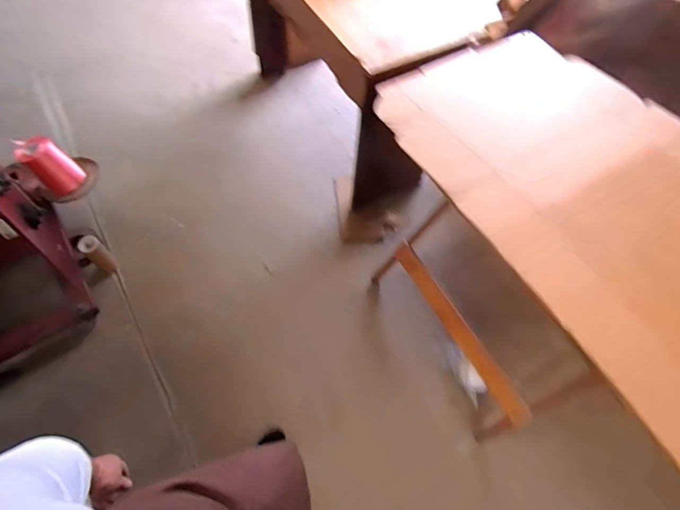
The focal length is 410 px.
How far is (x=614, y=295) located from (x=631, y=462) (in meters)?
0.826

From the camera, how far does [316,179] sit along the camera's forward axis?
1.842 meters

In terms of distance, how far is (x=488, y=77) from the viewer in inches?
48.45

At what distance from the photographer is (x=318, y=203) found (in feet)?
5.994

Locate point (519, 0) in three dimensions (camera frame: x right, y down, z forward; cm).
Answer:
(77.3, -109.5, 176.8)

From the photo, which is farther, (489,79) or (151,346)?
(151,346)

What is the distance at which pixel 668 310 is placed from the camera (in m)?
0.838

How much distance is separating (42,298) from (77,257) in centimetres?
19.0

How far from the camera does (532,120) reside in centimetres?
113.9

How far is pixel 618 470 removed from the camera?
1.318 meters

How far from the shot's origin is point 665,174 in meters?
0.971

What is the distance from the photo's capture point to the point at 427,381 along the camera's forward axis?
1.493m

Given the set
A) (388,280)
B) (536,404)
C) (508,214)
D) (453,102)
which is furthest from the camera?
(388,280)

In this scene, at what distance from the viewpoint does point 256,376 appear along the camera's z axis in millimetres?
1545

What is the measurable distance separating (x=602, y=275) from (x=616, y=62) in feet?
3.370

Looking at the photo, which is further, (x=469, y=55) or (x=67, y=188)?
(x=67, y=188)

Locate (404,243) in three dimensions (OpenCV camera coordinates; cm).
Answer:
(23.5, -4.2, 149.6)

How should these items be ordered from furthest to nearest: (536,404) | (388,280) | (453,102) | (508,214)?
(388,280) > (536,404) > (453,102) > (508,214)

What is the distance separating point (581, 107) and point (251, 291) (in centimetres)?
124.9

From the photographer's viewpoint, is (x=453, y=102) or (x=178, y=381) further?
(x=178, y=381)

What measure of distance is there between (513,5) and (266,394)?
1913mm

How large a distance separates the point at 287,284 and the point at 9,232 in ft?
3.004

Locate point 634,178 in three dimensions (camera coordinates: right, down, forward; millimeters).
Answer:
(690, -180, 962)
